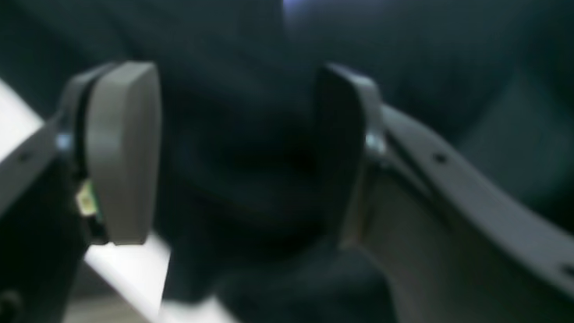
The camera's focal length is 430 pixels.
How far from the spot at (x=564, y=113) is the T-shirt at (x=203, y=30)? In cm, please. Approx. 16.9 centimeters.
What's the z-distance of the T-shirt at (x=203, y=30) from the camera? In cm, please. Approx. 22.2 centimeters.
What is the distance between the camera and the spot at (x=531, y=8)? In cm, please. Approx. 18.9 centimeters.
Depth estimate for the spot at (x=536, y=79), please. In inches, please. Approx. 7.6 inches.
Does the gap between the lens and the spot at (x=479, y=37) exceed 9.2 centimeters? Yes.
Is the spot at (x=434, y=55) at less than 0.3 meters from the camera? Yes.
